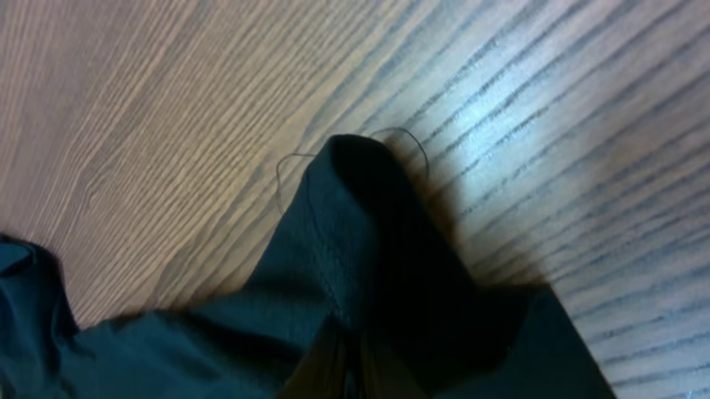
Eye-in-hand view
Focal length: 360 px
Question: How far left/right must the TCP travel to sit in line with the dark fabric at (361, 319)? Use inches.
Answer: 0.1 inches right

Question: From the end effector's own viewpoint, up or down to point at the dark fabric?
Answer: Up

